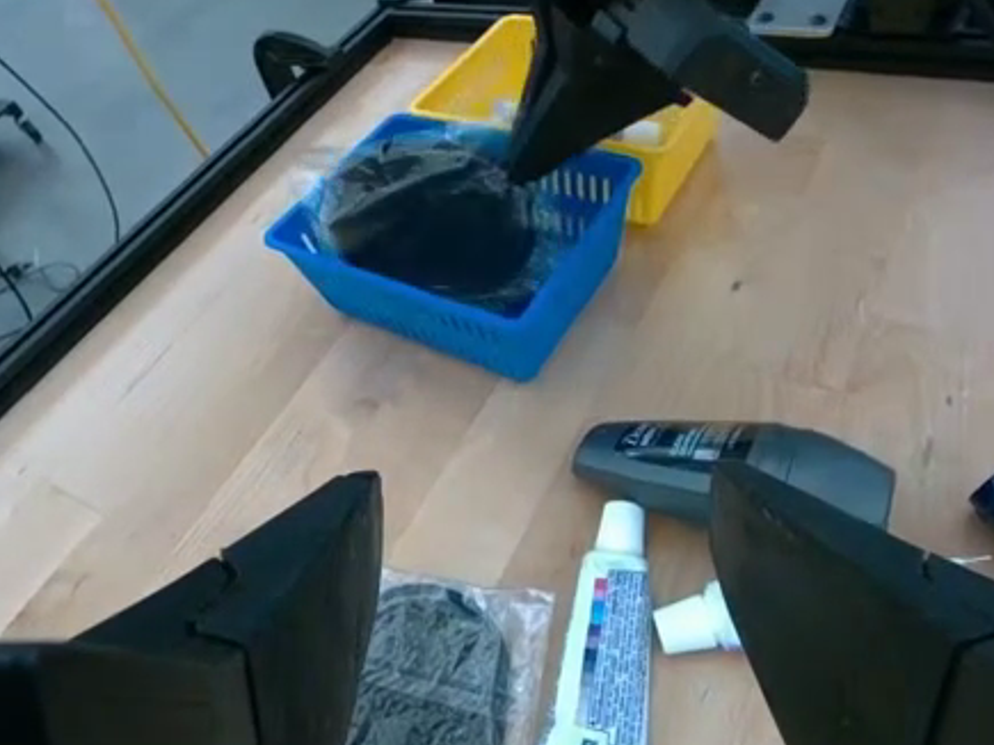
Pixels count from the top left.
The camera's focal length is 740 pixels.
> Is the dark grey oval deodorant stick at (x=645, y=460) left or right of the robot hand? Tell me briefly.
Right, as far as I can tell.
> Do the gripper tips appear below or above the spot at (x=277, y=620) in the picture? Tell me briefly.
The gripper tips appear above the spot at (x=277, y=620) in the picture.
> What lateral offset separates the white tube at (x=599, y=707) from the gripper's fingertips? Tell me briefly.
Around 32 mm to the right.
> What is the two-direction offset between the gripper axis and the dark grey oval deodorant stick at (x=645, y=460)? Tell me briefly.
Go 54 mm to the right and 75 mm down.
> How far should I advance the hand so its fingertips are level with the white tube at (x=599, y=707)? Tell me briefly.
94 mm more.
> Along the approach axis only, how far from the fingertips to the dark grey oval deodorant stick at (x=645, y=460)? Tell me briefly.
Approximately 151 mm.
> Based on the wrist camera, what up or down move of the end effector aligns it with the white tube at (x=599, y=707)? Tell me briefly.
Estimate: 137 mm down.
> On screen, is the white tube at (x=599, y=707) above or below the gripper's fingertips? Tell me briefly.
The white tube at (x=599, y=707) appears below the gripper's fingertips in the shot.
